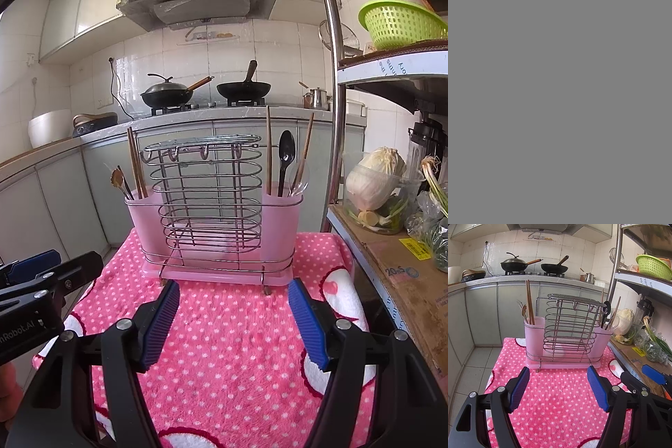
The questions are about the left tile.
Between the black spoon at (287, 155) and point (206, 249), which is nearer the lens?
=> The black spoon at (287, 155).
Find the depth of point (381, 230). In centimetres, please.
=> 40.1 cm.
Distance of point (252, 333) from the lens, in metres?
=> 0.274 m.
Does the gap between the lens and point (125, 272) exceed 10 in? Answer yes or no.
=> Yes.
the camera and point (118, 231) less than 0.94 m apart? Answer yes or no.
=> No.
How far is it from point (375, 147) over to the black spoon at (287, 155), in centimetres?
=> 86.3 cm.
